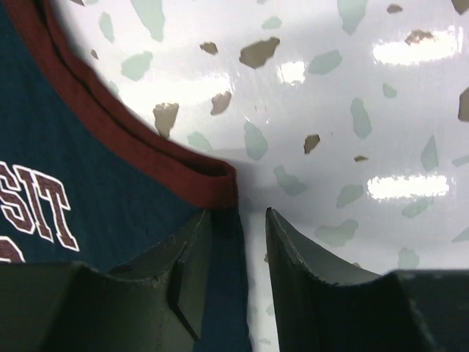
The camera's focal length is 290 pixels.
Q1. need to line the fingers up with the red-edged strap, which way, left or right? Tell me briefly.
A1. That's left.

